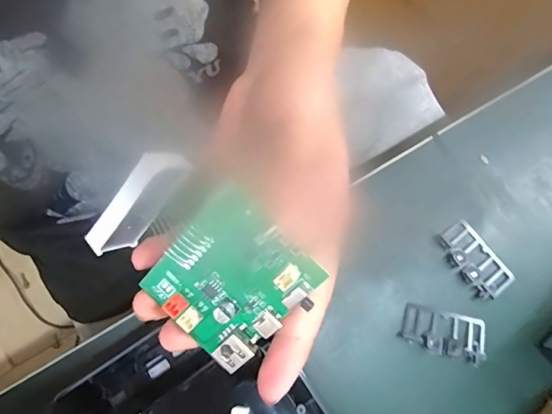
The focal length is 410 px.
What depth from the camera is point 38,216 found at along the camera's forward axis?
416mm

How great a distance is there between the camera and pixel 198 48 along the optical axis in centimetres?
31.0

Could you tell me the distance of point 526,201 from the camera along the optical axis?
11.39 inches

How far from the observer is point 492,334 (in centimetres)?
27.2

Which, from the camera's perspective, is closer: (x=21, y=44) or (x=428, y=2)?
(x=21, y=44)

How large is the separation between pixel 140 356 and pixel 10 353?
95.2 cm

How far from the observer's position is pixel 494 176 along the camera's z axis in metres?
0.29

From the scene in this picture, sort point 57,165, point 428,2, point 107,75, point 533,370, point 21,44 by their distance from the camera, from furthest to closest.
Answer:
point 428,2, point 57,165, point 107,75, point 533,370, point 21,44

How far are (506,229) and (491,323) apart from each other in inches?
2.56

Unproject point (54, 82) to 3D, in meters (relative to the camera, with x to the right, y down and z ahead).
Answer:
(-0.149, -0.084, 0.278)

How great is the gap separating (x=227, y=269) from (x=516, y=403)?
235 mm

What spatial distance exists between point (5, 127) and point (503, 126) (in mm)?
349

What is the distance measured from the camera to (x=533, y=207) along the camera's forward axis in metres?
0.29

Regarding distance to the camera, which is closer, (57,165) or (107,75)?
(107,75)

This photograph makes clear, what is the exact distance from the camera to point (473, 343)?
0.27 m

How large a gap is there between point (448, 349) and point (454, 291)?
39mm

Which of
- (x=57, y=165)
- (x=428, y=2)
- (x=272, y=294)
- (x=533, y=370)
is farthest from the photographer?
(x=428, y=2)

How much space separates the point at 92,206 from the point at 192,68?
18.1 centimetres

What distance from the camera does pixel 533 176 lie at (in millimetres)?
293

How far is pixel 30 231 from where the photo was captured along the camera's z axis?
42.4 centimetres

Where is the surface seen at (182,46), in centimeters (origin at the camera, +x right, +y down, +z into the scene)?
(-6.9, -11.8, 30.3)

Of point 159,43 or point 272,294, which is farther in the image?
point 159,43

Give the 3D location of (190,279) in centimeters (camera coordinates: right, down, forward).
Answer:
(-3.0, 2.6, 14.6)
